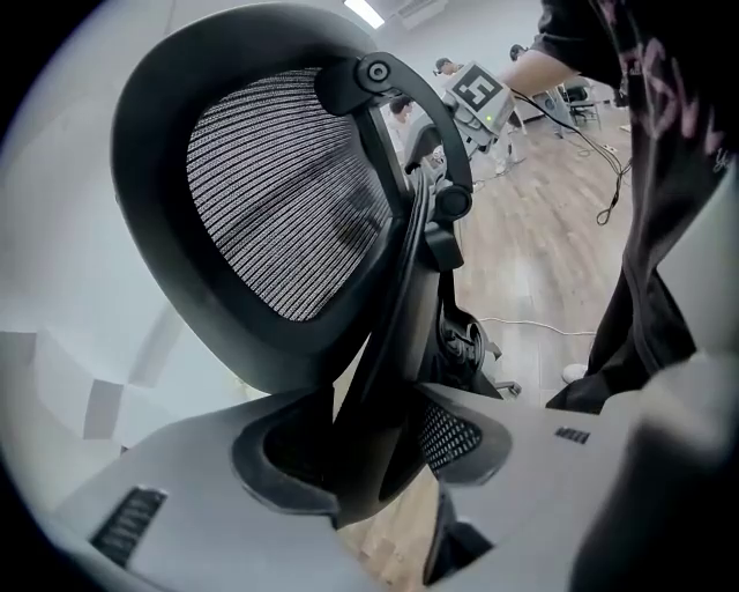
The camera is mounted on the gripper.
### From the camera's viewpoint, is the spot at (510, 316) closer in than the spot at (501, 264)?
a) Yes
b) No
a

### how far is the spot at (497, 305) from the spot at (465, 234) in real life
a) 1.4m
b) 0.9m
b

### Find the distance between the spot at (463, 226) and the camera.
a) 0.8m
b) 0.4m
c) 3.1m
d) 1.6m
d

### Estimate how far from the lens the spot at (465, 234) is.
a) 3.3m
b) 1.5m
b

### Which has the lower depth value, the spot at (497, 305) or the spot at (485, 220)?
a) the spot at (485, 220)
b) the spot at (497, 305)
b

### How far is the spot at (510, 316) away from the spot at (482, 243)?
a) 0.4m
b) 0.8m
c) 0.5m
b

